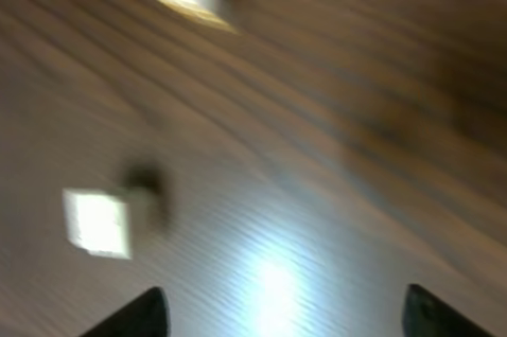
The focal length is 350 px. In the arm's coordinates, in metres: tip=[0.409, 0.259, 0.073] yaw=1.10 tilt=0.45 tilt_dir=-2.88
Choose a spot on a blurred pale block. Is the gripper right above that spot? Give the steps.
Blurred pale block: at (99, 222)
Going straight down, the gripper lands at: (329, 243)
Error right in the picture ≈ -0.116 m
Error up in the picture ≈ 0.009 m
Picture right, in the arm's axes = (cos(yaw), sin(yaw)) = (cos(1.10), sin(1.10)) = (0.454, 0.891)
Picture up, in the arm's axes = (-sin(yaw), cos(yaw)) = (-0.891, 0.454)
Move = error right * picture right + error up * picture up = -0.116 * (0.454, 0.891) + 0.009 * (-0.891, 0.454) = (-0.061, -0.099) m
Target = tip + move = (0.409, 0.259) + (-0.061, -0.099) = (0.348, 0.160) m
Length of the move = sqrt((-0.061)^2 + (-0.099)^2) = 0.116 m
Lined up (within 0.02 m)? 0.116 >= 0.02, so no
